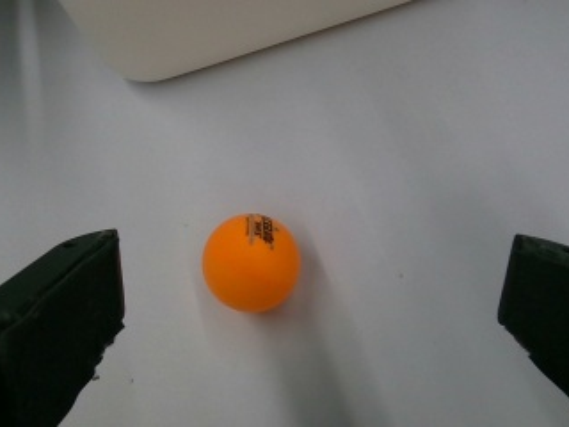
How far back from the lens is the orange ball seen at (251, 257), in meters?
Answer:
0.14 meters
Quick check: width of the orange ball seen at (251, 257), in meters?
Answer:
0.04 meters
